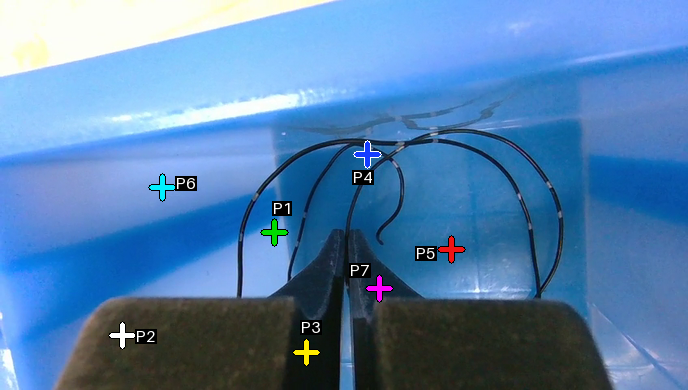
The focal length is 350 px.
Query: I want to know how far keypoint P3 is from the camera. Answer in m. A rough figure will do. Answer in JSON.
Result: {"estimate_m": 0.04}
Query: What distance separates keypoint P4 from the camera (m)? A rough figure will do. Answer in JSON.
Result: {"estimate_m": 0.15}
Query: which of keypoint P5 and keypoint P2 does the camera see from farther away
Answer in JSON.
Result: {"estimate": "keypoint P5"}
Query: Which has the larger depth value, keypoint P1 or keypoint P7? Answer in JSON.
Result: {"estimate": "keypoint P1"}
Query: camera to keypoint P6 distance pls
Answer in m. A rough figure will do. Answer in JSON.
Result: {"estimate_m": 0.09}
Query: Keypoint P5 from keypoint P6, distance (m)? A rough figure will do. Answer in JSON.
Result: {"estimate_m": 0.11}
